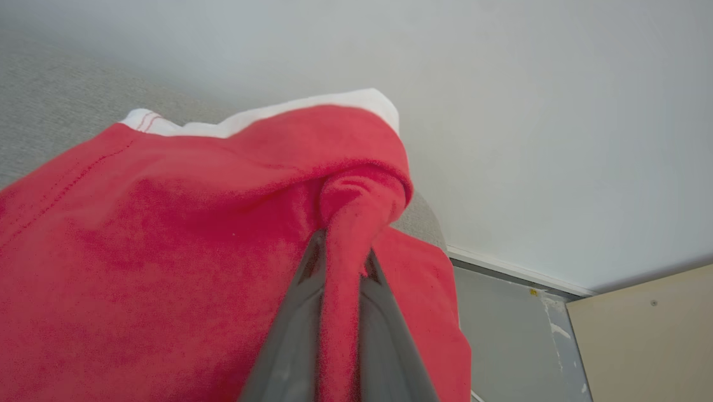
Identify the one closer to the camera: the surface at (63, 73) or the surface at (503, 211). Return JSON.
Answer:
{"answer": "surface at (63, 73)"}
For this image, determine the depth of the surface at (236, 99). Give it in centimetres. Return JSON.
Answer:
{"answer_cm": 39.0}
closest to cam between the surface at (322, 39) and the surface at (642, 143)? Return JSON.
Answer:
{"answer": "surface at (322, 39)"}
